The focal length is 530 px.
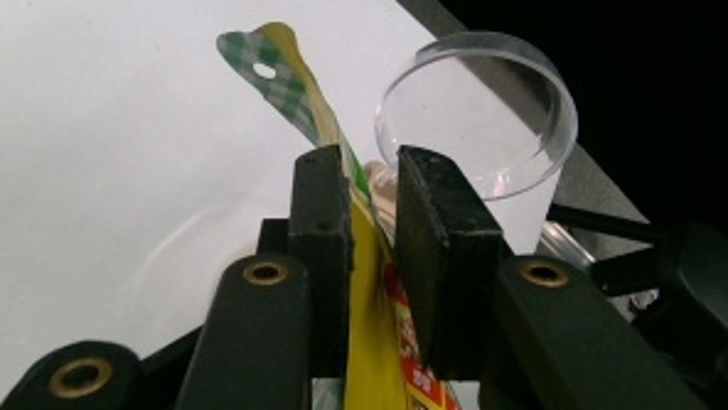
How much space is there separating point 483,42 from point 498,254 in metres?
0.14

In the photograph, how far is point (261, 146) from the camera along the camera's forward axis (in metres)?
0.34

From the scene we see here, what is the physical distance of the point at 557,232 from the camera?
154.7cm

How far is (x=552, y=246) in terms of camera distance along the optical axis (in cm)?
155.9

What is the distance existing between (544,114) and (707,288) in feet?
0.87

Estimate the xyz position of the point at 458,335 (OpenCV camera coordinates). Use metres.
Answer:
(0.015, 0.021, 0.088)

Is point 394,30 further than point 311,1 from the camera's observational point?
Yes

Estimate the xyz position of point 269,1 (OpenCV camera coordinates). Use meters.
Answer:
(-0.069, -0.149, 0.378)

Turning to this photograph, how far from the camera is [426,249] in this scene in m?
0.09

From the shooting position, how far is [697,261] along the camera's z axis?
41.0cm

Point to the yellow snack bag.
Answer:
(375, 406)

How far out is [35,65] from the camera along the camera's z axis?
272 mm

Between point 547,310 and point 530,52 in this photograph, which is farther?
point 530,52

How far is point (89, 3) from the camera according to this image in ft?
0.99

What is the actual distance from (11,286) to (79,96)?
109mm

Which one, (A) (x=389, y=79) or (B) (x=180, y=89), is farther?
(A) (x=389, y=79)

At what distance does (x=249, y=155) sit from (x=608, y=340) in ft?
0.94

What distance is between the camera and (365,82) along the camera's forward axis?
0.40m
